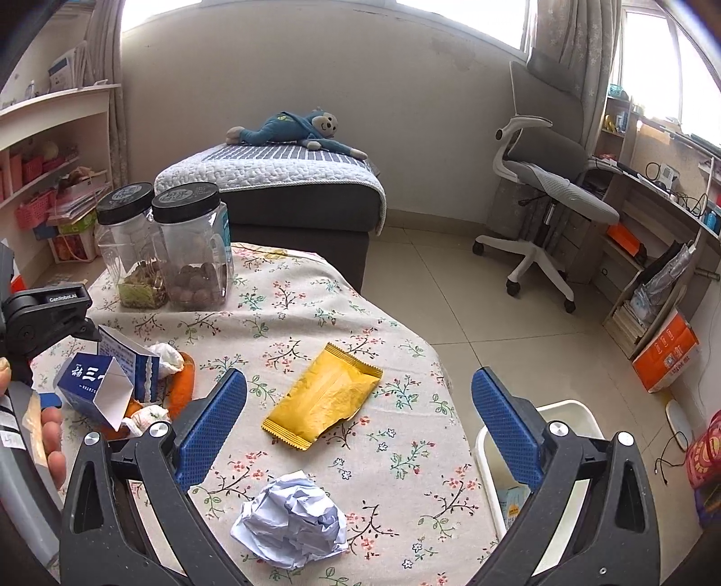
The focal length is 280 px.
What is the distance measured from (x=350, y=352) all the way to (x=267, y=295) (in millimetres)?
148

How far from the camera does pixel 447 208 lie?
1.317 m

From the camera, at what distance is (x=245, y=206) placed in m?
0.557

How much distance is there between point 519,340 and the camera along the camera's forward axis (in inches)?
31.38

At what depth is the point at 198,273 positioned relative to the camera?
31.3cm

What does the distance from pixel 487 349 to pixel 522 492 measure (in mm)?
455

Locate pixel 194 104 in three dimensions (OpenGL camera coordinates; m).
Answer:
(-0.702, 0.803, -0.810)

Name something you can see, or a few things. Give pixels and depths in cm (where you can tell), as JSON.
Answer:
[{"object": "plush monkey", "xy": [289, 131], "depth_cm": 74.8}, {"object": "crumpled paper ball", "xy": [291, 519], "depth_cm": 13.0}, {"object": "white bin", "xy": [491, 451]}, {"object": "carton", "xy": [97, 388]}, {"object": "office chair", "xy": [541, 180], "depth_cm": 77.4}, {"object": "yellow wrapper", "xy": [322, 397], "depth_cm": 25.3}]

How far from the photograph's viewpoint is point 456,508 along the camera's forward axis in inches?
7.43

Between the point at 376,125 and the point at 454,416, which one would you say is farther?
the point at 376,125

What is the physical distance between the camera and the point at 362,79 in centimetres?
88.8

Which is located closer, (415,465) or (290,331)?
(415,465)

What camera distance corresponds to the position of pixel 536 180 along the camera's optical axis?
2.627ft

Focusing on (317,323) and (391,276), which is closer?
(317,323)

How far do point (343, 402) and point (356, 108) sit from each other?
1126 millimetres

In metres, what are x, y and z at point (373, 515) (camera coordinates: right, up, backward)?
(0.011, -0.189, -0.183)

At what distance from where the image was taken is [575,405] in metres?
0.288

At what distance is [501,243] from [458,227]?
0.864ft
